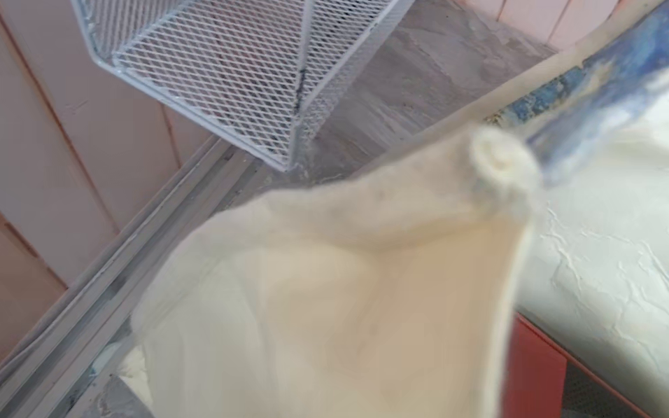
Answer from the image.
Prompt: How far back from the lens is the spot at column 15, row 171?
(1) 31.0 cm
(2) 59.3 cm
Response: (1) 31.0 cm

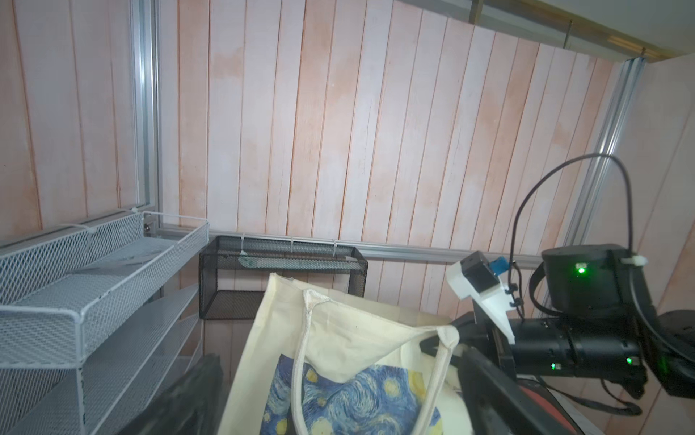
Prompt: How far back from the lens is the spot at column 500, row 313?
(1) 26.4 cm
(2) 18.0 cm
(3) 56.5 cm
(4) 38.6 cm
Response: (1) 26.4 cm

